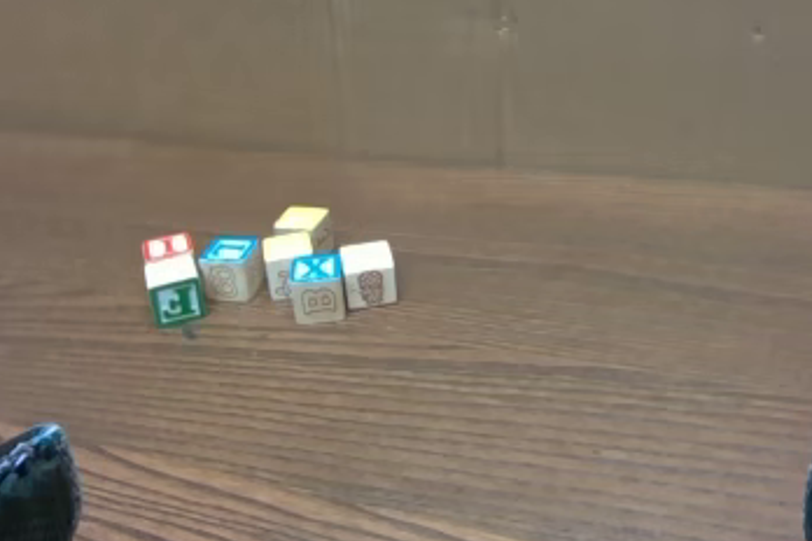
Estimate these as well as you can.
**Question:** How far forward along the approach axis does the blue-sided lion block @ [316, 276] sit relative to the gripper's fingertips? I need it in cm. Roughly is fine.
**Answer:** 32 cm

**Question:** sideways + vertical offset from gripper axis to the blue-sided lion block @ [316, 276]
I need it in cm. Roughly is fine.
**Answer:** left 7 cm, down 16 cm

